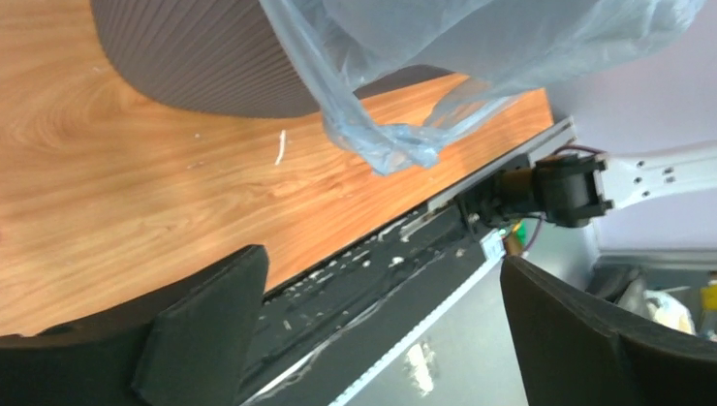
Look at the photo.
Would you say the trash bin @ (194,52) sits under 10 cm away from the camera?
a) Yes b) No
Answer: b)
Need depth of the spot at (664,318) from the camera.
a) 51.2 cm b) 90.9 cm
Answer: b)
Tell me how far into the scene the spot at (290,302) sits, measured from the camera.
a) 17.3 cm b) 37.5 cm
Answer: b)
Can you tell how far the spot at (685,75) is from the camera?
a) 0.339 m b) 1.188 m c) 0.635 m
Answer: c)
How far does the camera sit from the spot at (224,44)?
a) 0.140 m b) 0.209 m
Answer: b)
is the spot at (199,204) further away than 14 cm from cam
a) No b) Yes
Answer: b)
